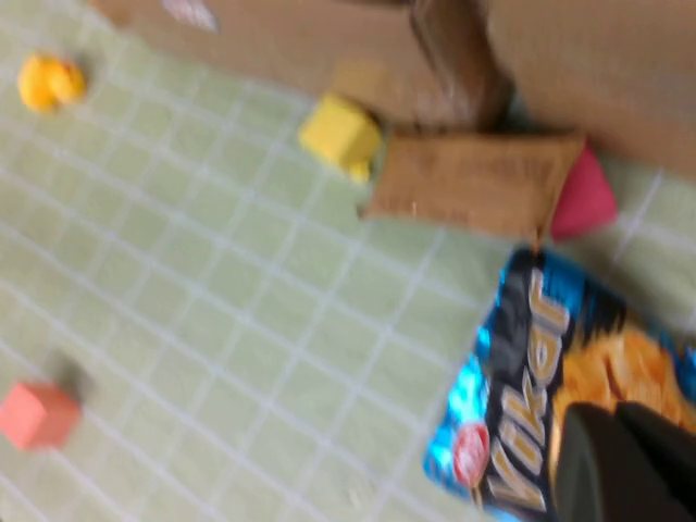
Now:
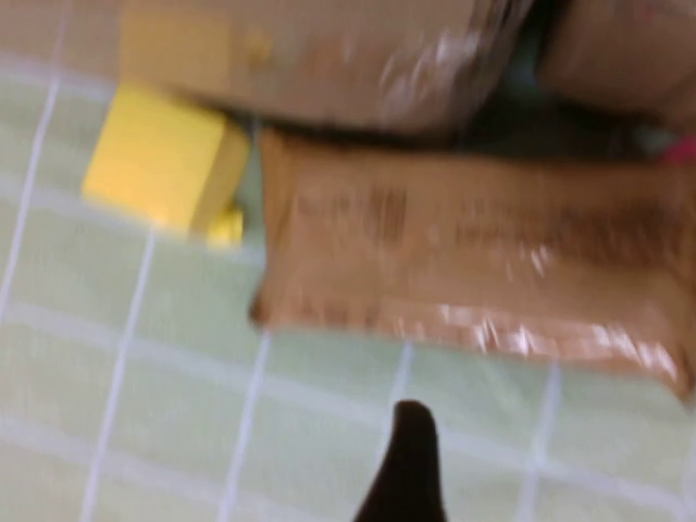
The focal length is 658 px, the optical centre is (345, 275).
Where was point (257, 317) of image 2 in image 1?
[361, 214]
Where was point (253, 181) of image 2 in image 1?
[377, 152]
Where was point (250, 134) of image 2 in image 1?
[380, 127]
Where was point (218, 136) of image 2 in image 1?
[358, 119]
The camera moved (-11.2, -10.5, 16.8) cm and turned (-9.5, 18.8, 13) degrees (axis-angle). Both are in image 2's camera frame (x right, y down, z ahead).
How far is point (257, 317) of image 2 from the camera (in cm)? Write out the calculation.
Same point in image 1: (361, 214)
Lens distortion: small
Without the rotation = (361, 214) rotated by (9.5, -18.8, -13) degrees = (108, 119)
Disparity in y = 119 − 317 = -198 px
Pixels from centre = 119 − 275 = -156 px
Depth = (focal length × move down − pixels from centre × move ahead) ÷ disparity = (658 × (-10.5) − (-156) × 16.8) ÷ (-198) = (-6909 − (-2620.8)) ÷ (-198) = -4288.2 ÷ (-198) = 21.7 cm
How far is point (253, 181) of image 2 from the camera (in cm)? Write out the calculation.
Same point in image 1: (377, 152)
Lens distortion: small
Without the rotation = (377, 152) rotated by (9.5, -18.8, -13) degrees = (108, 47)
Disparity in x = 108 − 253 = -145 px
Pixels from centre = 108 − 345 = -237 px
Depth = (focal length × move right − pixels from centre × move ahead) ÷ disparity = (658 × (-11.2) − (-237) × 16.8) ÷ (-145) = (-7369.6 − (-3981.6)) ÷ (-145) = -3388 ÷ (-145) = 23.4 cm
